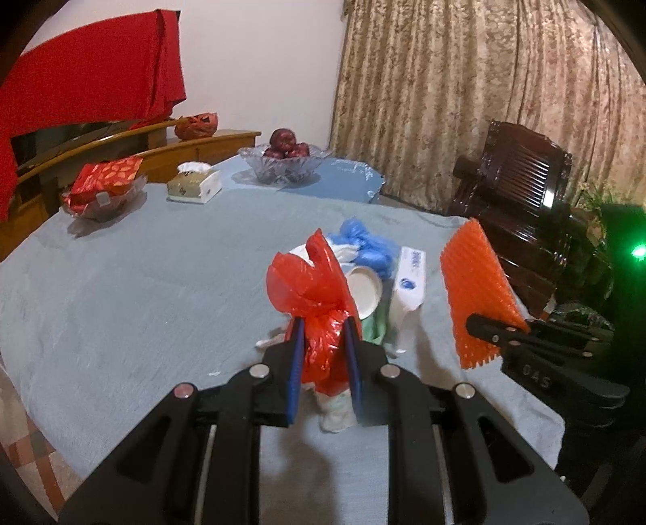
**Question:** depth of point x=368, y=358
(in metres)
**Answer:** 0.088

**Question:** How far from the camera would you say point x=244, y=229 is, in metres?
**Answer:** 0.421

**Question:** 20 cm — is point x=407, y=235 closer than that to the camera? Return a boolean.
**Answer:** False

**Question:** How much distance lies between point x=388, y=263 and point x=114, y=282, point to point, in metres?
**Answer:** 0.404

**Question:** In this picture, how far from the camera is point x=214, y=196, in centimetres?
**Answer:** 54.5

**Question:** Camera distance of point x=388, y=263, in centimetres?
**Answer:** 33.0

